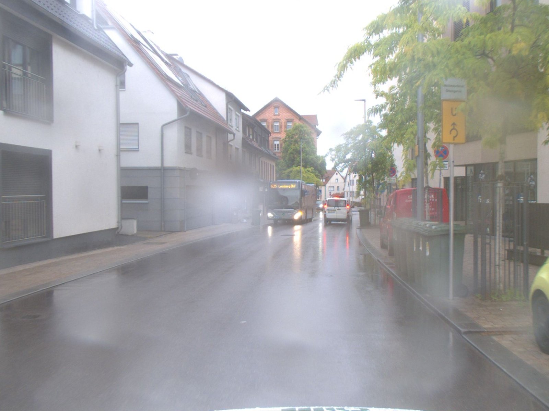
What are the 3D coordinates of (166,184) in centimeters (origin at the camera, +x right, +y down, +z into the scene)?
(-516, -95, 2663)

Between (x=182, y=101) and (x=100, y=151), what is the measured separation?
31.0ft

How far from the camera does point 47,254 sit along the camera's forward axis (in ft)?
47.0

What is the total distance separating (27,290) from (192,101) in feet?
67.3

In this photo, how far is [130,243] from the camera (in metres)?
20.7

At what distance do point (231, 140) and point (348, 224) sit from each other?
9903mm

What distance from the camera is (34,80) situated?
14.1m

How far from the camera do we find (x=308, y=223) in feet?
129

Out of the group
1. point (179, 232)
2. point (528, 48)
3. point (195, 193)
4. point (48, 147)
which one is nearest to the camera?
point (528, 48)

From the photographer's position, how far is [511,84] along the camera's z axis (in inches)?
296

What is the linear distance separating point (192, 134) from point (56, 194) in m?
15.0

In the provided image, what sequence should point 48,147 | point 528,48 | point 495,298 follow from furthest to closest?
point 48,147, point 495,298, point 528,48

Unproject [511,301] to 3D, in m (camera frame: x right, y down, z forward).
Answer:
(3.48, 1.35, 8.02)

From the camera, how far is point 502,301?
8085mm

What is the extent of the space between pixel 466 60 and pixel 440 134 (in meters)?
1.10

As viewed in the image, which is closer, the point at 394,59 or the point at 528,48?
the point at 528,48

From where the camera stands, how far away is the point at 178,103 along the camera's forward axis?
26501 millimetres

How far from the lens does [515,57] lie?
24.9 ft

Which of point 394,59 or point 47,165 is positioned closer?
point 394,59

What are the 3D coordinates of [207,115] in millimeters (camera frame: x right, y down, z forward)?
(-3671, -4693, 30542)

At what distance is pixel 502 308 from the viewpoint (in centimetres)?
759

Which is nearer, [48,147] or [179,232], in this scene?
[48,147]

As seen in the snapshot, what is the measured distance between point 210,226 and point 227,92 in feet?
33.0
